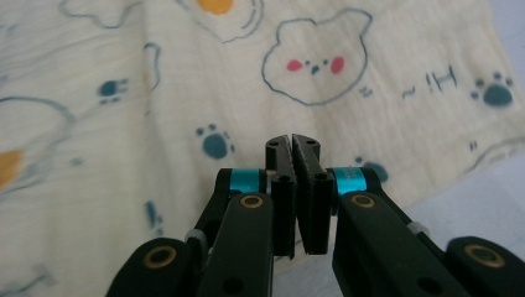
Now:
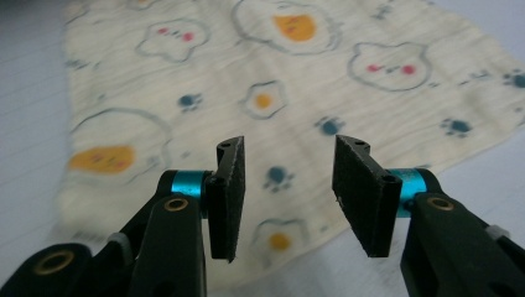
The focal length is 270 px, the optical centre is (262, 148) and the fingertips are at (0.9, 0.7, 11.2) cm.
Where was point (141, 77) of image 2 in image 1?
[60, 50]
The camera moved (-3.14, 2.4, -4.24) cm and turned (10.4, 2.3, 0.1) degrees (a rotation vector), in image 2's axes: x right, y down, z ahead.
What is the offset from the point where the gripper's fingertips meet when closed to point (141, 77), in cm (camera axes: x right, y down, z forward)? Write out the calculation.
Match in image 1: (60, 50)
Lens distortion: small
Without the rotation = (60, 50) rotated by (-10.4, -2.3, -0.1) degrees = (53, 101)
Parallax in x = 53 − 141 = -88 px
Pixels from centre = 53 − 262 = -209 px
Depth = (focal length × move right − pixels from centre × move ahead) / parallax = (270 × (-3.14) − (-209) × (-4.24)) / (-88) = (-847.8 − 886.16) / (-88) = -1733.96 / (-88) = 19.7 cm
Right of the camera = (x − centre x) × depth / focal length = (141 − 262) × 19.7 / 270 = -8.8 cm
Down from the camera = (y − centre y) × depth / focal length = (77 − 148) × 19.7 / 270 = -5.2 cm
From the fingertips = (right, down, depth) − fingertips = (-8.8, -5.2, 19.7) − (0.9, 0.7, 11.2) = (-9.7, -5.9, 8.5) cm
Between the fingers? no
